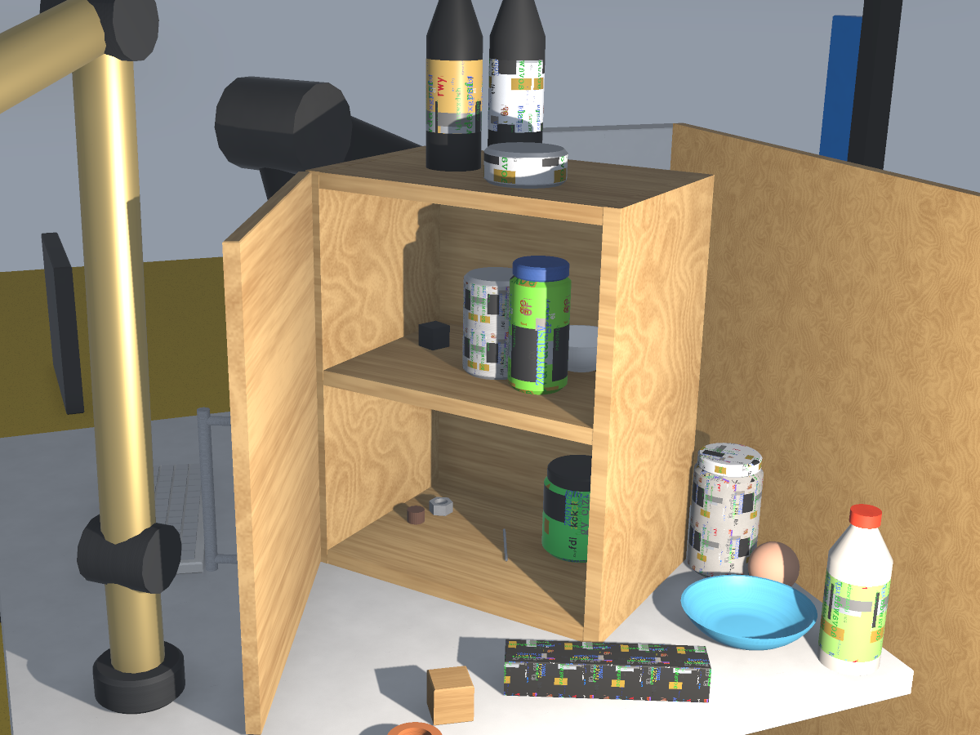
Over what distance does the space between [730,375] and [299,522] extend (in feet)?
3.064

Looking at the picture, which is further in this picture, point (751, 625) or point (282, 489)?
point (751, 625)

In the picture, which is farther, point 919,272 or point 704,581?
point 919,272

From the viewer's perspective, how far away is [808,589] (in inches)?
74.01

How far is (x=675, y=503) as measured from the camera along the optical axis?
1424 millimetres

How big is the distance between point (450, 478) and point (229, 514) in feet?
0.936

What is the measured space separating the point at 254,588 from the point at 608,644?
356 millimetres

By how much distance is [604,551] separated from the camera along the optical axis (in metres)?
1.264

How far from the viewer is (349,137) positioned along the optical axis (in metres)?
1.505

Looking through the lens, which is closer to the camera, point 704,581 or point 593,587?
point 593,587

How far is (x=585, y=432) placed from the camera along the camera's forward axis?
123.4 cm

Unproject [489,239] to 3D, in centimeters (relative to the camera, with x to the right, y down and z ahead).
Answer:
(0.0, -15.4, 151.3)

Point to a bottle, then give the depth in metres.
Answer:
(856, 596), 1.225 metres

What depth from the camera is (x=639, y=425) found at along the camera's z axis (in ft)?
4.223

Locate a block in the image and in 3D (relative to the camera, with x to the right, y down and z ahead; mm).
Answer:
(450,695), at (-36, 299, 1148)

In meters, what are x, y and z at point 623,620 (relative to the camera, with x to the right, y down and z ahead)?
(0.143, 0.270, 1.344)

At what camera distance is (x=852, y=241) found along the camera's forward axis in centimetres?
170.5

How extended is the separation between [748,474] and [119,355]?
0.696 metres

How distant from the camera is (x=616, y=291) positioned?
3.861 ft
